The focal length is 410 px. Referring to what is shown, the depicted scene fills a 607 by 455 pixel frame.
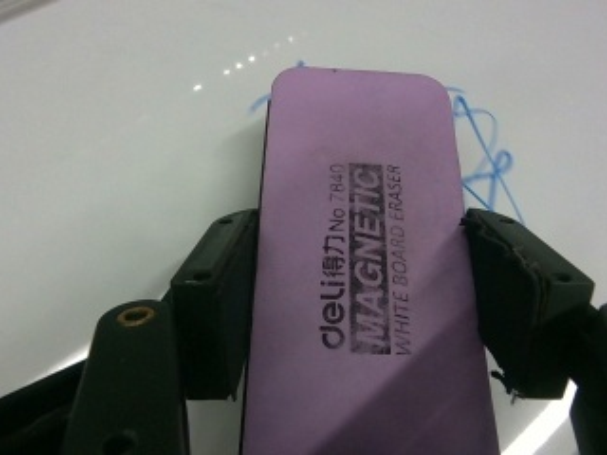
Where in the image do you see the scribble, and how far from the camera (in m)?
(488, 150), 0.141 m

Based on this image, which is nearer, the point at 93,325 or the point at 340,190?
the point at 340,190

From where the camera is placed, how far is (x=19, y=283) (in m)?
0.123

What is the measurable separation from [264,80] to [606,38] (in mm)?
143

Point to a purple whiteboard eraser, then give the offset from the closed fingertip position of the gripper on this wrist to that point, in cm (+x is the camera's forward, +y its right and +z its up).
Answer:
[357, 218], offset (-2.5, -0.3, 0.9)

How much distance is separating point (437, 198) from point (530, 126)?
0.082 metres

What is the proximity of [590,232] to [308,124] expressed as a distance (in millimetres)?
101

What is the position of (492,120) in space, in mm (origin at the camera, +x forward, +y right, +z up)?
(146, 69, 39)

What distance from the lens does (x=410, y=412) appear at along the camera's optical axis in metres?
0.073

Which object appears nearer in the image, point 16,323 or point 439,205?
point 439,205

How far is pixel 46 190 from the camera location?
135 mm

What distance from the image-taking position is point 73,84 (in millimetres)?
152

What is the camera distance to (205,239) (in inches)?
3.27

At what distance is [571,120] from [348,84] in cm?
9.9

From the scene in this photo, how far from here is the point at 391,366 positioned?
7.7 centimetres

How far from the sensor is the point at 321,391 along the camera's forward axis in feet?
0.245

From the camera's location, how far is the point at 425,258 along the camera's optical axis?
3.35 inches

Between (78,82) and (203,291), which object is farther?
(78,82)

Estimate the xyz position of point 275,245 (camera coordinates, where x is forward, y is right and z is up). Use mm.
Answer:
(86, -6, -4)
